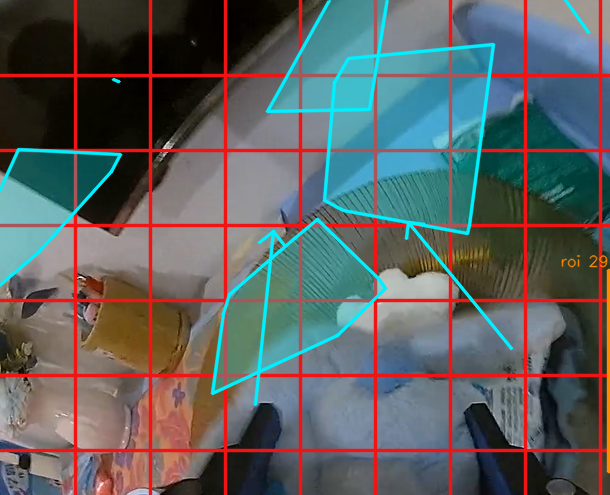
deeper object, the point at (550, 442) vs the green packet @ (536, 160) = The green packet @ (536, 160)
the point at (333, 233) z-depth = 0.259 meters
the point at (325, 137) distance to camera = 0.406 meters
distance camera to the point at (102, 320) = 0.395 meters
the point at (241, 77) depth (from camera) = 0.250 meters
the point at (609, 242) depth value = 0.149 meters
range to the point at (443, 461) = 0.082 meters
